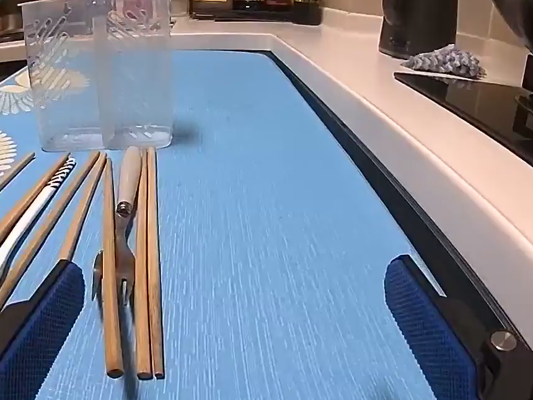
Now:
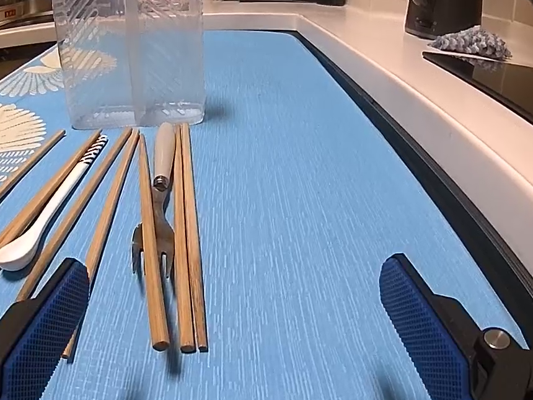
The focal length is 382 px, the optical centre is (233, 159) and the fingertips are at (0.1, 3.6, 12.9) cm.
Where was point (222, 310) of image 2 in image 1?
[179, 337]
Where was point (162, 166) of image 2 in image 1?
[126, 191]
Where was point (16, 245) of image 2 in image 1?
out of view
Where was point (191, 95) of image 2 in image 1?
[159, 118]
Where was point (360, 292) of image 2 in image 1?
[318, 317]
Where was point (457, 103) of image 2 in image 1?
[426, 126]
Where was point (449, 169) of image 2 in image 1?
[415, 194]
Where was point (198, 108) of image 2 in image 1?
[166, 131]
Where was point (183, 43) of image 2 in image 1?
[151, 65]
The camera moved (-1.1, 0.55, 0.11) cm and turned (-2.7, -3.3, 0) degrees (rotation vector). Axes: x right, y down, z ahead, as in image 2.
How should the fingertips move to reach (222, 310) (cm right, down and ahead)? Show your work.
Match in image 1: (179, 337)
Lens distortion: too large to triangulate
Depth ≈ 17.5 cm
Right of the camera ≈ -0.5 cm
Down from the camera ≈ 7.3 cm
From the fingertips = (right, down, depth) - fingertips = (-0.5, 7.3, 17.5) - (0.1, 3.6, 12.9) = (-0.6, 3.7, 4.6) cm
Between the fingers? no
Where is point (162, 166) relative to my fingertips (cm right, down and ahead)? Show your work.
Match in image 1: (126, 191)
Lens distortion: too large to triangulate
Depth ≈ 27.9 cm
Right of the camera = (x - centre x) * depth / focal length = (162 - 233) * 27.9 / 382 = -5.2 cm
Down from the camera = (y - centre y) * depth / focal length = (166 - 159) * 27.9 / 382 = 0.5 cm
From the fingertips = (right, down, depth) - fingertips = (-5.2, 0.5, 27.9) - (0.1, 3.6, 12.9) = (-5.3, -3.1, 15.0) cm
Between the fingers? no
